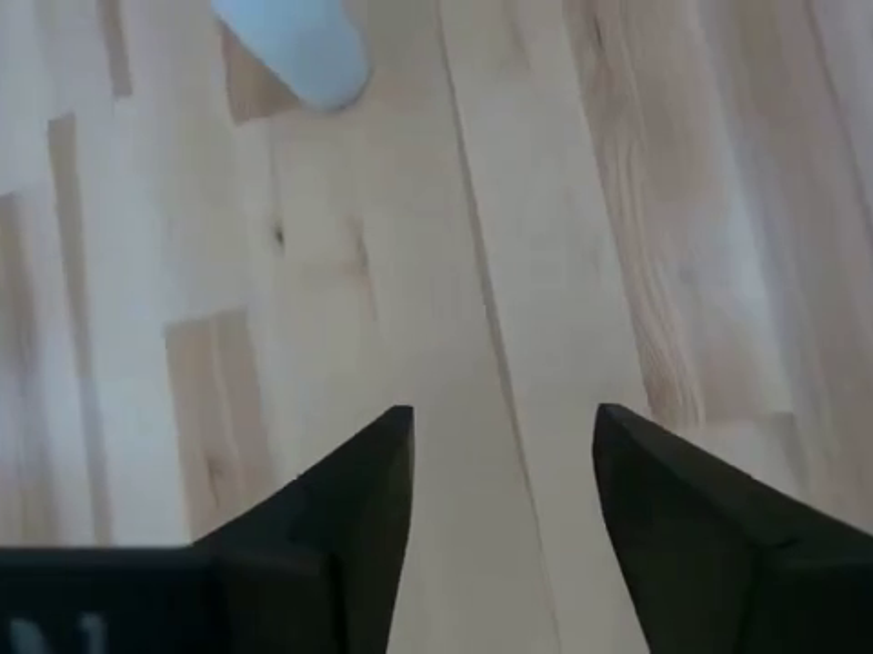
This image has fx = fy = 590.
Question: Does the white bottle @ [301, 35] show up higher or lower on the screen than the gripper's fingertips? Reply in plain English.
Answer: In the shot, the white bottle @ [301, 35] appears higher than the gripper's fingertips.

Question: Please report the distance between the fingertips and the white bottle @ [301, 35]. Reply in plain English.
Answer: About 14.1 cm.

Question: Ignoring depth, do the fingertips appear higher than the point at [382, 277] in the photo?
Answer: No.

